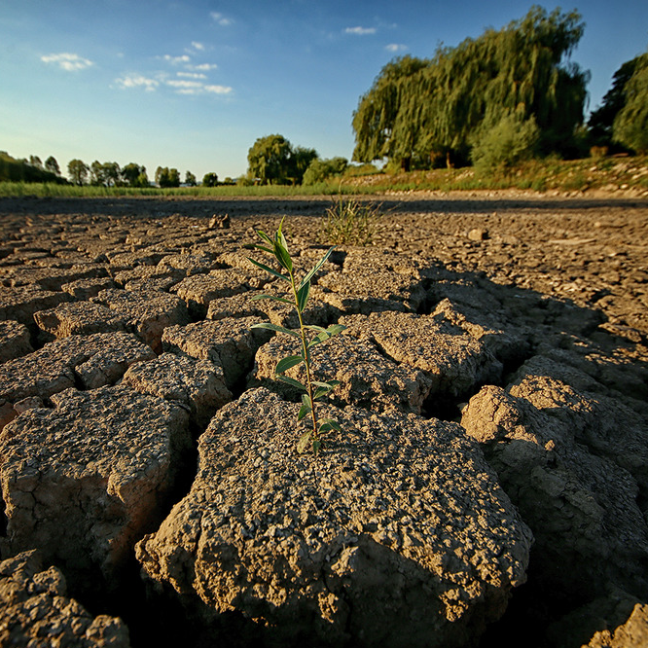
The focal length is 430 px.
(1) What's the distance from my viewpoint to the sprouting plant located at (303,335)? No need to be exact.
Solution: approx. 0.32 meters
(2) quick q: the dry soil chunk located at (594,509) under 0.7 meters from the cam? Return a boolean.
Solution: true
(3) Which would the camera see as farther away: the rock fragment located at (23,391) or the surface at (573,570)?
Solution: the rock fragment located at (23,391)
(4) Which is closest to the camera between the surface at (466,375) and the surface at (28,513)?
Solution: the surface at (28,513)
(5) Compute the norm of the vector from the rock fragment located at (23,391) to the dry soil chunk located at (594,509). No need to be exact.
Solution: approx. 0.49 meters
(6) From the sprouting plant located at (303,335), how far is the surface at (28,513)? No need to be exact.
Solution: approx. 0.24 meters
